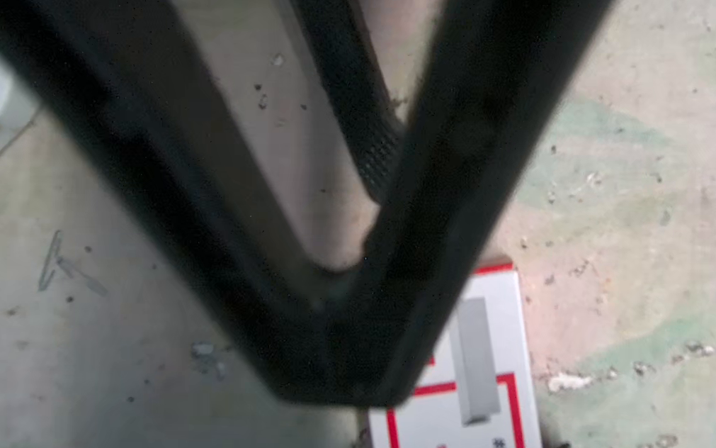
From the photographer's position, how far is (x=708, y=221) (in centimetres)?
8.3

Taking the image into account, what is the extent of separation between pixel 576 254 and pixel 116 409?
101 mm

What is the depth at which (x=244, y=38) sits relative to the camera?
10.6cm

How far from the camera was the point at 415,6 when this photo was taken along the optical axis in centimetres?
9.6

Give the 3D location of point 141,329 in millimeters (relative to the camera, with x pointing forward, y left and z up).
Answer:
(114, 43, -20)

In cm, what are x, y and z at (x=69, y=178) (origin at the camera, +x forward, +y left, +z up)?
(11.7, 5.8, 1.0)

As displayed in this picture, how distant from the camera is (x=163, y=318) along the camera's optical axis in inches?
4.45

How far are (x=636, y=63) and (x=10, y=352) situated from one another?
14.3 cm

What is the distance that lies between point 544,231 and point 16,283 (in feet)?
0.367

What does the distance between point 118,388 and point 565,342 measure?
94 mm

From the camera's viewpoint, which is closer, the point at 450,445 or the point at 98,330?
the point at 450,445

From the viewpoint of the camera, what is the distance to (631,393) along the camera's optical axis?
0.089 meters

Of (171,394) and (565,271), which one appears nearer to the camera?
(565,271)

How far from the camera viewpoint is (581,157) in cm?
8.9

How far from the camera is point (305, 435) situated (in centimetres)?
10.6

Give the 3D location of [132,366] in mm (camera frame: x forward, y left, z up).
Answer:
(115, 45, -27)

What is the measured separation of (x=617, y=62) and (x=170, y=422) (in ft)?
0.381

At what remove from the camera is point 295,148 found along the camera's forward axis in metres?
0.104

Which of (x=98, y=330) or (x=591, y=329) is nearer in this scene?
(x=591, y=329)

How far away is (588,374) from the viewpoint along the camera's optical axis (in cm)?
9.1

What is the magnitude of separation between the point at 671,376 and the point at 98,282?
0.121m
